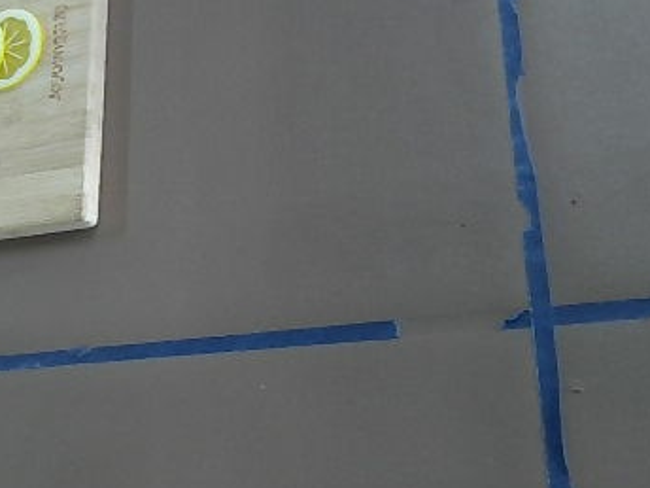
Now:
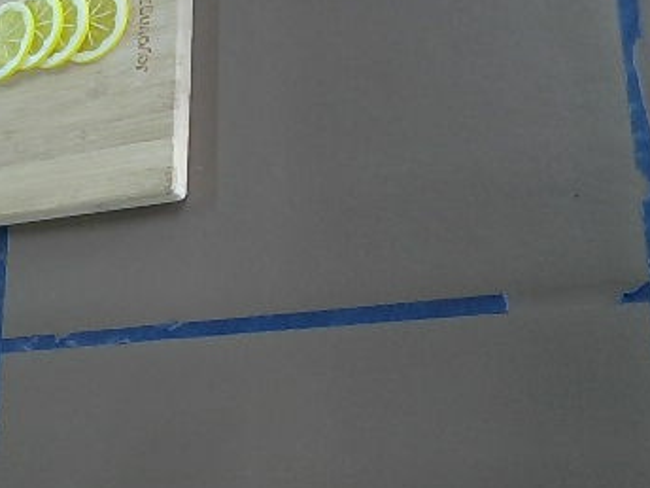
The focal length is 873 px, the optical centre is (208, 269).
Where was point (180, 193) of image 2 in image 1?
[91, 220]
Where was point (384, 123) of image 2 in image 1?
[286, 154]
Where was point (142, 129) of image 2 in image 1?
[54, 157]
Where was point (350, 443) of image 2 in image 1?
[250, 466]
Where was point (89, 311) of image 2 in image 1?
[2, 336]
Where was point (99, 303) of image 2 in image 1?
[11, 328]
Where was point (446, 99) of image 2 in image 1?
[344, 131]
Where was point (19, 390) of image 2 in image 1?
out of view
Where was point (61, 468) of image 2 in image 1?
out of view
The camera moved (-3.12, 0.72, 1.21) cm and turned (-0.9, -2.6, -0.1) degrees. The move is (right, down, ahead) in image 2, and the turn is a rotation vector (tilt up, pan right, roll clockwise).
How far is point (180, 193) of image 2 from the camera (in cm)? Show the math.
In image 1: (91, 220)
Lens distortion: small
Without the rotation = (91, 220) rotated by (0.9, 2.6, 0.1) degrees = (131, 206)
Shift in x = 131 - 180 = -49 px
Pixels from centre = 131 - 208 = -77 px
Depth = (focal length * move right - pixels from centre * move ahead) / shift = (873 * (-3.12) - (-77) * 1.21) / (-49) = (-2723.76 - (-93.17)) / (-49) = -2630.59 / (-49) = 53.7 cm
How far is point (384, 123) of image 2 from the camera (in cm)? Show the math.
In image 1: (286, 154)
Lens distortion: small
Without the rotation = (286, 154) rotated by (0.9, 2.6, 0.1) degrees = (327, 140)
Shift in x = 327 - 384 = -57 px
Pixels from centre = 327 - 208 = 119 px
Depth = (focal length * move right - pixels from centre * move ahead) / shift = (873 * (-3.12) - 119 * 1.21) / (-57) = (-2723.76 - 143.99) / (-57) = -2867.75 / (-57) = 50.3 cm
